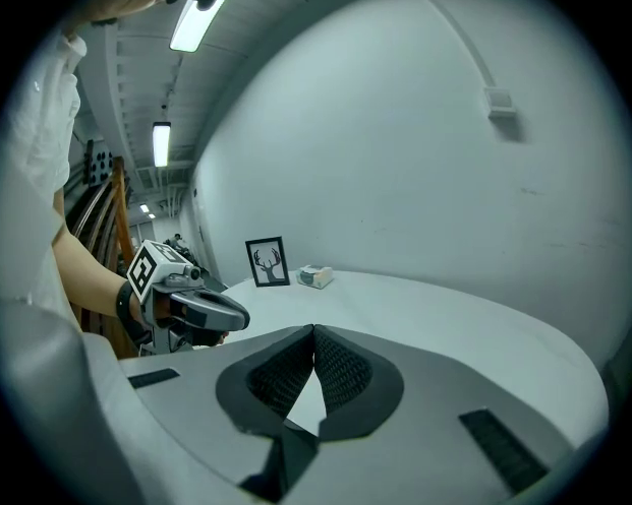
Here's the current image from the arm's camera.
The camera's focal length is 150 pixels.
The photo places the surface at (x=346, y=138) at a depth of 52.8 centimeters.
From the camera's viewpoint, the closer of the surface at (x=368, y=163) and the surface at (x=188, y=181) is the surface at (x=368, y=163).
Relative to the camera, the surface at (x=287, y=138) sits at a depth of 71.1 centimeters.
